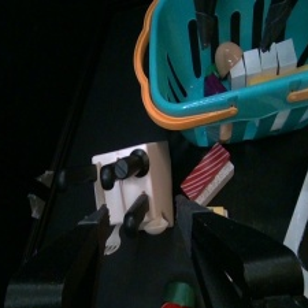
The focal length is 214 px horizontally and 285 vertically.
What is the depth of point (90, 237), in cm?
10.6
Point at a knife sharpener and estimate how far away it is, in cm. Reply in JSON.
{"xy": [138, 188], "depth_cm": 24.5}
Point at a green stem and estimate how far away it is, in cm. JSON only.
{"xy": [182, 294], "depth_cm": 26.6}
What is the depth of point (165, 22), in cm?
32.5
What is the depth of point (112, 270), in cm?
34.6
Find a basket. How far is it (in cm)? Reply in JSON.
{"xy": [182, 122], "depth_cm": 24.4}
